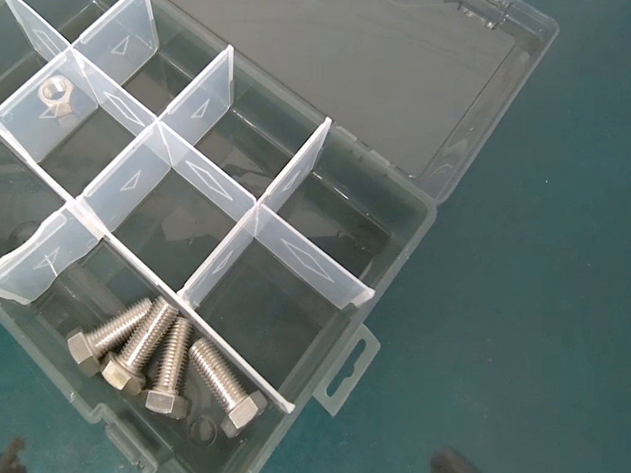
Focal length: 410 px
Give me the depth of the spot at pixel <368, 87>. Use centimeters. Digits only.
32.8
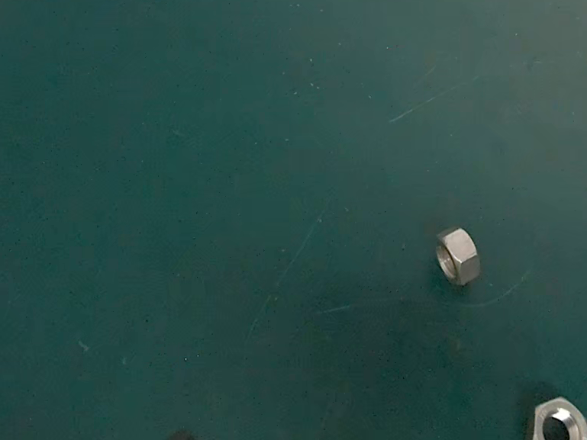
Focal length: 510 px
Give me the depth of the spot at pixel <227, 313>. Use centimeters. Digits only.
25.0
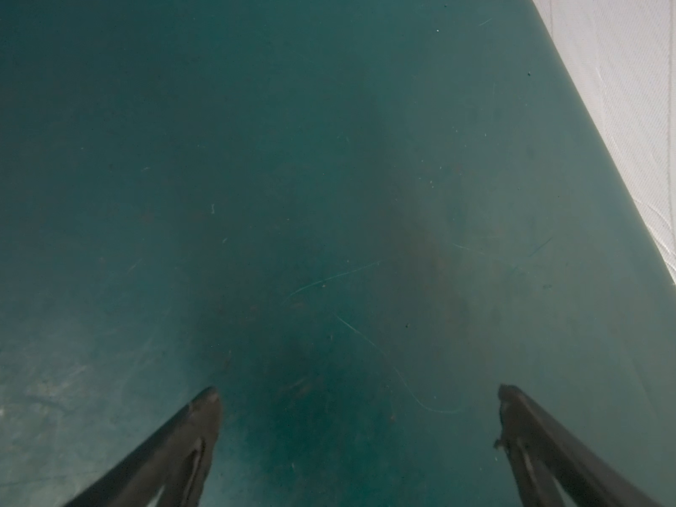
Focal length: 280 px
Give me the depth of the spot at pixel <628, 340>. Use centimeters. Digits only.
26.8
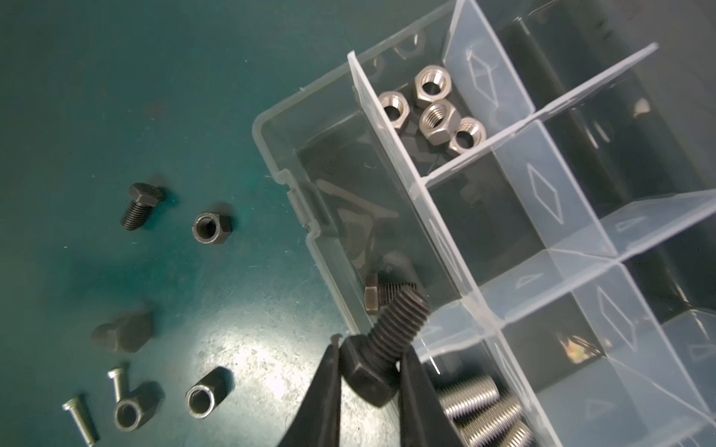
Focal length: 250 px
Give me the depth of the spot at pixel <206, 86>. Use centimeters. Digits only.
20.2
